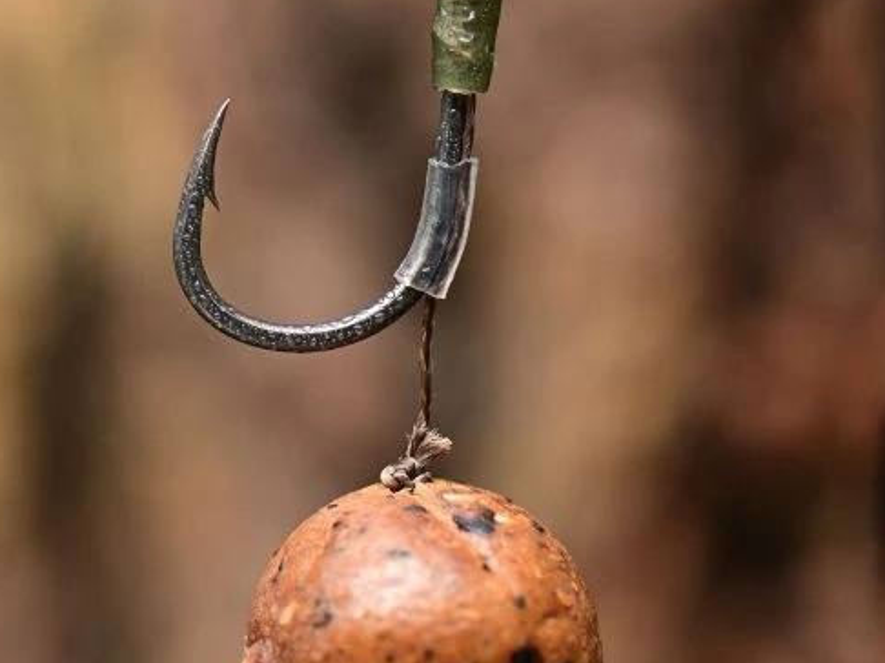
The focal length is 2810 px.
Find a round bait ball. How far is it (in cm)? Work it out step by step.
Position in the image: (421, 658)
Edge pixels: (246, 658), (600, 658)
Span in the image = 600 - 246 = 354 px
Real span ≈ 1.5 cm
Depth = focal length × real span / span in the image = 2810 × 1.5 / 354 = 11.9 cm
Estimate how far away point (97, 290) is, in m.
0.17
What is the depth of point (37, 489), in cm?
17.5
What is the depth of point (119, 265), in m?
0.17
